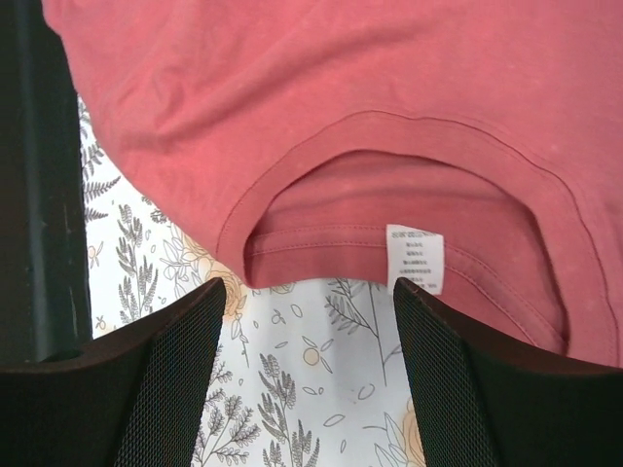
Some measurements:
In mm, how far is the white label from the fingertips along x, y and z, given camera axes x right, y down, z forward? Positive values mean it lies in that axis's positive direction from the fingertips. (50, -13, 34)
